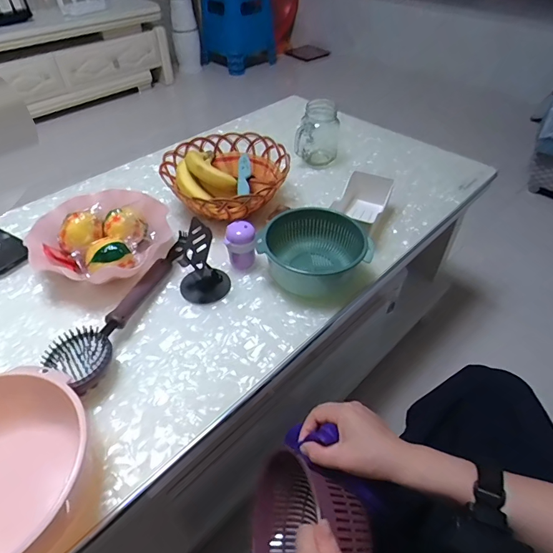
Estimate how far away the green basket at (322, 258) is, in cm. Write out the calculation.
Edge pixels: (277, 283), (352, 219)
Actual span: about 16.4 cm
Apparent span = sqrt((352 - 277)^2 + (283 - 219)^2) = 99 px
Focal length: about 400 px
Depth = focal length * actual span / apparent span = 400 * 16.4 / 99 = 66.3 cm
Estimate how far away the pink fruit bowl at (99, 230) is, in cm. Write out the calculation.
Edge pixels: (28, 260), (171, 228)
Actual span: about 25.0 cm
Apparent span = sqrt((171 - 28)^2 + (260 - 228)^2) = 147 px
Depth = focal length * actual span / apparent span = 400 * 25.0 / 147 = 68.0 cm
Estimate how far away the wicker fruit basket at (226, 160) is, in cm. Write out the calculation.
Edge pixels: (158, 172), (289, 172)
Actual span: about 26.0 cm
Apparent span = 289 - 158 = 131 px
Depth = focal length * actual span / apparent span = 400 * 26.0 / 131 = 79.4 cm
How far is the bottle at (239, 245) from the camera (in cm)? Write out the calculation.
Edge pixels: (240, 220), (239, 270)
Actual span: about 8.4 cm
Apparent span = sqrt((240 - 239)^2 + (270 - 220)^2) = 50 px
Depth = focal length * actual span / apparent span = 400 * 8.4 / 50 = 67.2 cm
